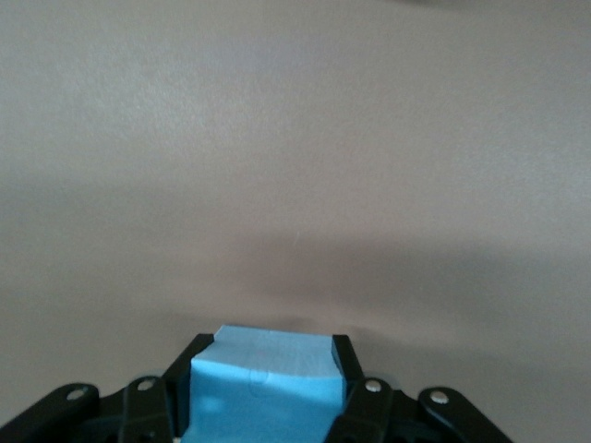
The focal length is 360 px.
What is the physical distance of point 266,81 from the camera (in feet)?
0.533

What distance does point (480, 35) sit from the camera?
15.7 centimetres

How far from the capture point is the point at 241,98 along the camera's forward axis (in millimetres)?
164

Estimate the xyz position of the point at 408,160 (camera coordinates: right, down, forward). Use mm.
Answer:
(51, -29, 164)

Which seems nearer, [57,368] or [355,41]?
[355,41]

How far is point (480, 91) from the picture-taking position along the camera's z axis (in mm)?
159

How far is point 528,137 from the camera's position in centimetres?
16.0

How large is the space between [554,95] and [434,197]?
0.226 feet

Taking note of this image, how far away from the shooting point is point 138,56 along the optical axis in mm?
163

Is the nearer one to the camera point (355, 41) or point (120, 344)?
point (355, 41)

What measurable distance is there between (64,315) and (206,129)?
0.388 feet

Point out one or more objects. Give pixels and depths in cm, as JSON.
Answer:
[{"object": "blue block", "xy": [261, 383], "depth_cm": 11.8}]

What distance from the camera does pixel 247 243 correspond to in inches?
6.73

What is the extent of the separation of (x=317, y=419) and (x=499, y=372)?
0.108 meters

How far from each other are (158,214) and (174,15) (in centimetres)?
9.2

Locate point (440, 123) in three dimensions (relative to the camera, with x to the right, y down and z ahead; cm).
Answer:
(6.5, -4.5, 16.1)

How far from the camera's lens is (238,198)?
0.554 ft
